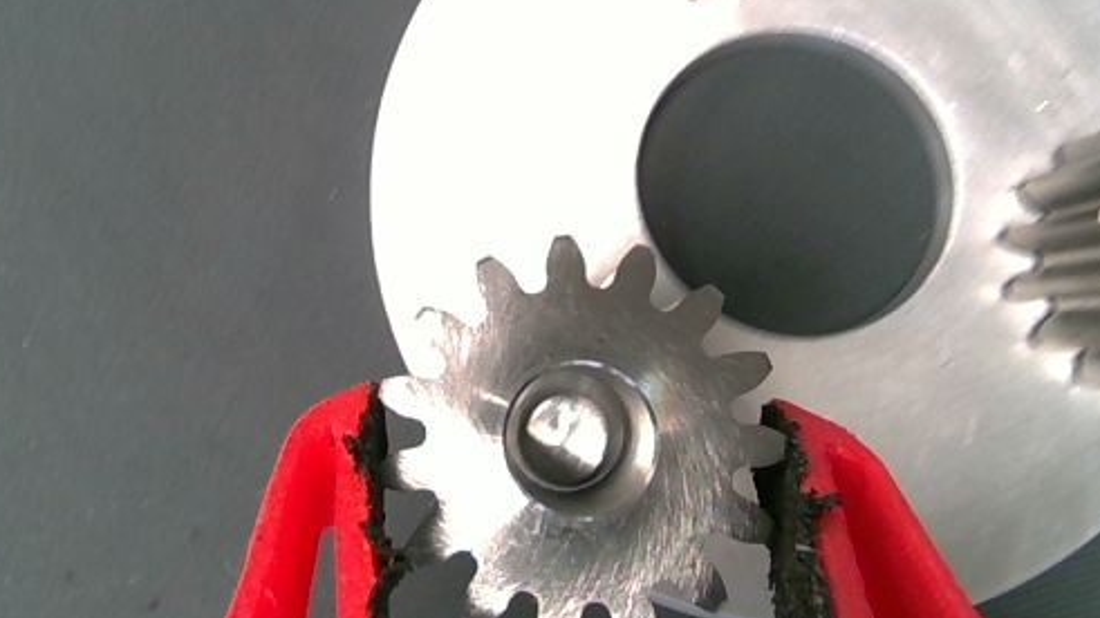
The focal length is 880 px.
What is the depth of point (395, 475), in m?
0.084
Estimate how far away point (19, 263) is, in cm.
14.9
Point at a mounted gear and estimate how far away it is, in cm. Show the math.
Position in the image: (583, 451)
Edge pixels: (394, 462), (771, 431)
Apparent size = sqrt((771 - 394)**2 + (462 - 431)**2) = 378 px
True size ~ 3.7 cm
Depth = focal length * true size / apparent size = 880 * 3.7 / 378 = 8.6 cm
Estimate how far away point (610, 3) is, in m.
0.142
